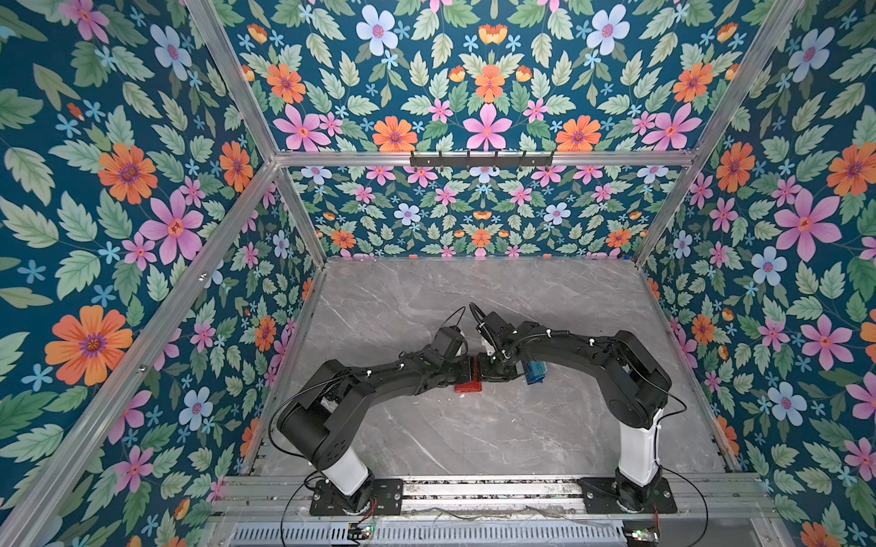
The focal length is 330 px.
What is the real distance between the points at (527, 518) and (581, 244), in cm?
87.8
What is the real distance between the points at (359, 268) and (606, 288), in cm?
87.7
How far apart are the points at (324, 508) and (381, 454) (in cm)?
15.8
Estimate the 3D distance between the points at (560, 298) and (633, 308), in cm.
23.0
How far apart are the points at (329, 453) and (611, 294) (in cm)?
98.2
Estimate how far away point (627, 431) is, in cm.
58.1
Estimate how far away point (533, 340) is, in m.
0.662
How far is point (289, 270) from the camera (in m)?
1.091
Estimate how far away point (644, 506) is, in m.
0.680
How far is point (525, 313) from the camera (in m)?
1.085
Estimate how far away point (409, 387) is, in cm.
63.7
